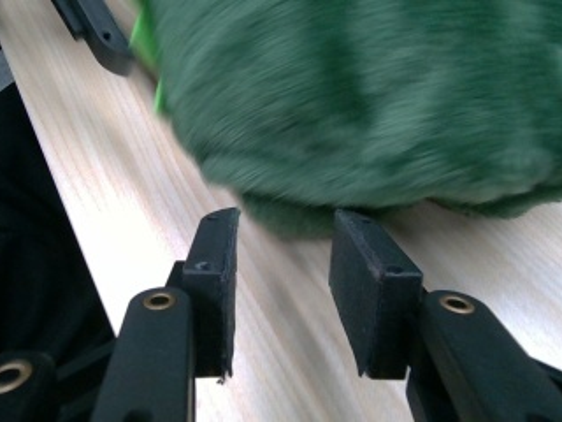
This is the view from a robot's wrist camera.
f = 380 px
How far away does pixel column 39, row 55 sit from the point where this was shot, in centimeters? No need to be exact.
23
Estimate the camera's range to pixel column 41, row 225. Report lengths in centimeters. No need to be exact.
25
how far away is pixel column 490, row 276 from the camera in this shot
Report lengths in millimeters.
141
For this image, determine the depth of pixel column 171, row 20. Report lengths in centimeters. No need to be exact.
11
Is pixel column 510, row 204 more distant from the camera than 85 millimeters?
yes
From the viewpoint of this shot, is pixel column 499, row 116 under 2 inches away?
no
